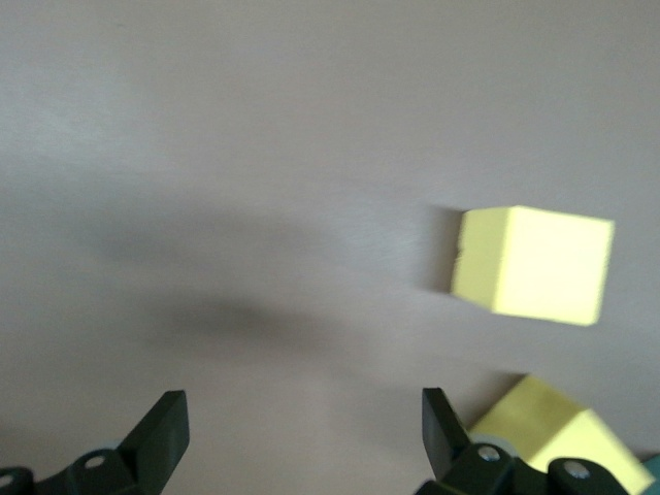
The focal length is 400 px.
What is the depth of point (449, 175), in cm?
27.6
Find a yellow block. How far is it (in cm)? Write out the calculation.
Location: (528, 262)
Opposite edges: (523, 316), (540, 209)
Size in pixels = √((540 − 523)² + (316 − 209)²) = 108 px
Physical size ≈ 6.1 cm
Distance = focal length × physical size / size in pixels = 400 × 6.1 / 108 = 22.6 cm
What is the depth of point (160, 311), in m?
0.266
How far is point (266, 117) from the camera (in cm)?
26.6
